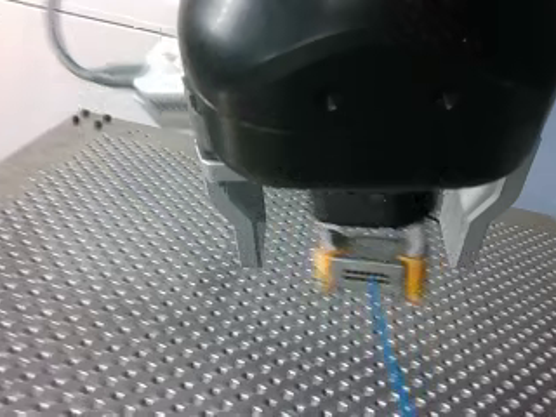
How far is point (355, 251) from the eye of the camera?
0.308 meters

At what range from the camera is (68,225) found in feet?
1.721

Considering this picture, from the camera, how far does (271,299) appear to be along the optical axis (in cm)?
47.6

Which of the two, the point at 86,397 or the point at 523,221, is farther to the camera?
the point at 523,221

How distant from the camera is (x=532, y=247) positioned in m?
0.660

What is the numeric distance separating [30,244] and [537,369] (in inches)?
18.28

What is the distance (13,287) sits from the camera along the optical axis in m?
0.436

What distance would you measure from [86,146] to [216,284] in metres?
0.309

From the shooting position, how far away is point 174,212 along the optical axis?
1.895 ft

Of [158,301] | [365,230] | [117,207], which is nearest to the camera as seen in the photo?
[365,230]

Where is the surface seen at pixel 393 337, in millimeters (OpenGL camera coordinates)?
(101, -114, -457)

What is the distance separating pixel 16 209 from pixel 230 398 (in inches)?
11.95

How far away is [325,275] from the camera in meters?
0.314

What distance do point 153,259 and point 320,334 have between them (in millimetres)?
171

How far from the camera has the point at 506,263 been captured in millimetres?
612

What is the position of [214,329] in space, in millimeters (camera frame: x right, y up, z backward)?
(-51, -98, -429)

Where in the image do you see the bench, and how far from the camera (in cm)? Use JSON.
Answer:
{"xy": [70, 304], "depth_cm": 42.7}

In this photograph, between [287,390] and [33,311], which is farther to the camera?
[33,311]
